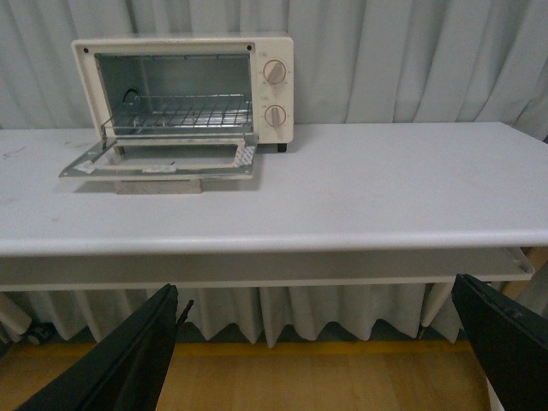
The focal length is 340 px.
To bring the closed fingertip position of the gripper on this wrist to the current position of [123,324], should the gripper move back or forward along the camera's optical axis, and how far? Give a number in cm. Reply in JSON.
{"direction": "back", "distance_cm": 2.1}

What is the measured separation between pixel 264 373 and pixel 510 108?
0.96m

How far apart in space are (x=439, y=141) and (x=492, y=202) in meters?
0.27

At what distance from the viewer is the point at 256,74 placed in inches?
23.01

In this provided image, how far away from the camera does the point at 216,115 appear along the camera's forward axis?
70.5 cm

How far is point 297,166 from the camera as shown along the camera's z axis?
62.8 centimetres

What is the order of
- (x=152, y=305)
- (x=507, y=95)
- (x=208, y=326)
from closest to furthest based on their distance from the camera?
1. (x=152, y=305)
2. (x=507, y=95)
3. (x=208, y=326)

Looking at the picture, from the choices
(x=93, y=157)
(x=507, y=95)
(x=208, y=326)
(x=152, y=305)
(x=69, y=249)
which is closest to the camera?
(x=152, y=305)

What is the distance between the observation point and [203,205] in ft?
1.68

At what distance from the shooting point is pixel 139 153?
659 millimetres

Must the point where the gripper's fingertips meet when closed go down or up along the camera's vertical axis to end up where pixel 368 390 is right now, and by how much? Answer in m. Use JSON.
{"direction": "down", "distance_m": 0.500}

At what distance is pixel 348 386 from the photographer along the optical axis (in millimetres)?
990

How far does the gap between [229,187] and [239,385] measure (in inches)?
27.91

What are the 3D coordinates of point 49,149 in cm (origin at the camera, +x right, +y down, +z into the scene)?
(-48.2, -12.9, 72.2)

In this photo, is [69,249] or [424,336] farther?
[424,336]

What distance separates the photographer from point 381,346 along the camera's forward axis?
109.0 centimetres

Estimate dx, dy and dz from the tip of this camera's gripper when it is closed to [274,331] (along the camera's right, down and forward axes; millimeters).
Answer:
(-8, 339, 907)

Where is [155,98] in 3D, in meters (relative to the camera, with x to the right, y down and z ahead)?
(-0.254, -0.239, 0.725)

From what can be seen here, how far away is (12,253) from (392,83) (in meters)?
0.74

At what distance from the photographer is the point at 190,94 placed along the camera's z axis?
723 mm

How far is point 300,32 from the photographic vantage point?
0.67 metres

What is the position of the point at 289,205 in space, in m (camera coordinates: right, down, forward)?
(0.023, -0.007, 0.511)

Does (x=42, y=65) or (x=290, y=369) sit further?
(x=290, y=369)

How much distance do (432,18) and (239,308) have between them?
84.0cm

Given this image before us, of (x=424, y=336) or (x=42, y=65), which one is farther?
(x=424, y=336)

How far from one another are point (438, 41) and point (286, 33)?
31.5cm

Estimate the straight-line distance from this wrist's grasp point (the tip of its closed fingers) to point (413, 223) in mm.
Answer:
426
